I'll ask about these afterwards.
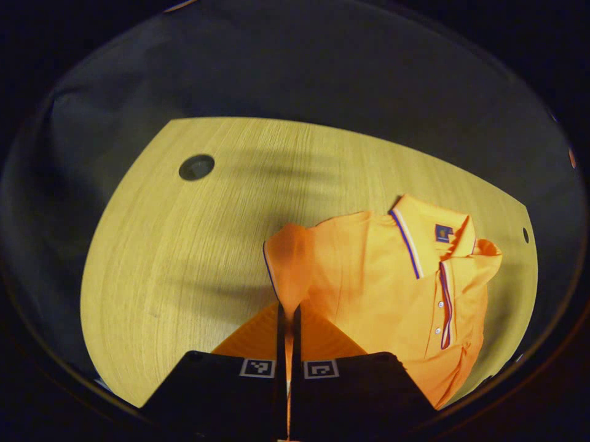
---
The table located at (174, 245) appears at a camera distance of twenty-one centimetres.
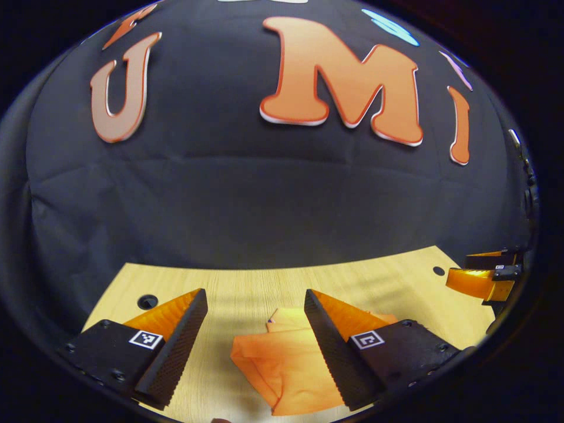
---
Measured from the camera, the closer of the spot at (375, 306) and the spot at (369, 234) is the spot at (375, 306).
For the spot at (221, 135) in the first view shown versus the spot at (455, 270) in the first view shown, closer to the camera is the spot at (455, 270) in the first view shown.
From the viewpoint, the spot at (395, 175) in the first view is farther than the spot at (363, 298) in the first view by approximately nine centimetres.
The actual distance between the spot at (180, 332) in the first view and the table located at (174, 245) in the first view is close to twelve centimetres.
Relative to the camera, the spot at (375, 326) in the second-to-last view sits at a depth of eighteen centimetres.
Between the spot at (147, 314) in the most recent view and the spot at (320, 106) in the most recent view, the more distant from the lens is the spot at (320, 106) in the most recent view.
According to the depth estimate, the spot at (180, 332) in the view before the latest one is sixteen centimetres from the camera.
